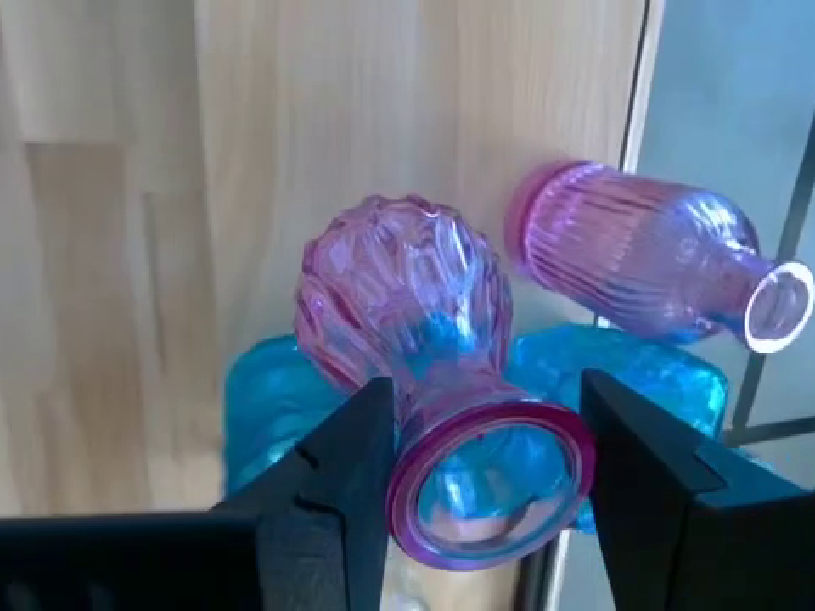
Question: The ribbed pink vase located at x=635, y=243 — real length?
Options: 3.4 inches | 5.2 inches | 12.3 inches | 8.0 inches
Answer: 5.2 inches

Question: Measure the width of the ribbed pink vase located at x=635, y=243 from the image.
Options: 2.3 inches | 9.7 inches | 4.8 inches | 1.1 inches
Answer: 2.3 inches

